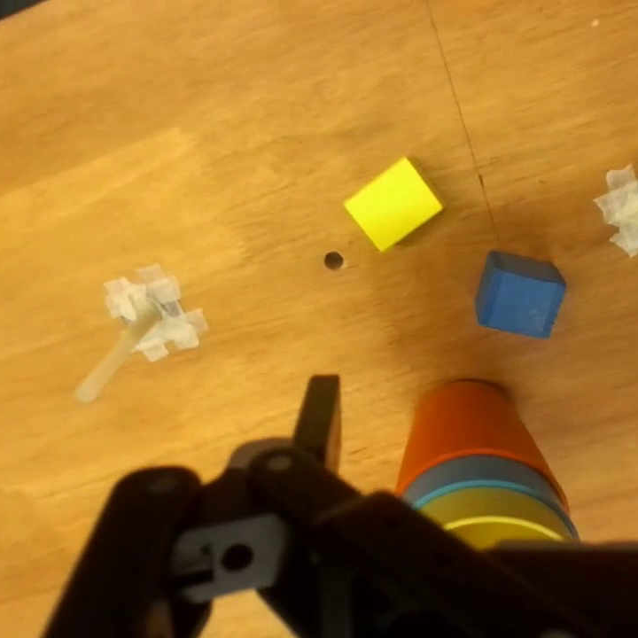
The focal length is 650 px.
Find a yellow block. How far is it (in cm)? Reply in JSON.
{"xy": [392, 204], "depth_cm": 28.5}
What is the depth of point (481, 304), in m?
0.31
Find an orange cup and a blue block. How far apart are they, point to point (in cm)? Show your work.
Orange cup: pixel (471, 429), depth: about 28.3 cm
Blue block: pixel (520, 295), depth: about 29.7 cm
Difference across the image: about 6.4 cm
Depth difference = 29.7 - 28.3 = 1.4 cm
Total distance = sqrt(difference across the image^2 + depth difference^2) = sqrt(6.4^2 + 1.4^2) = 6.6 cm
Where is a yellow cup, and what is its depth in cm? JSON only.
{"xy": [502, 518], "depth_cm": 22.0}
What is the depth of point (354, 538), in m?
0.09
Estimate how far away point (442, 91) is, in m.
0.29
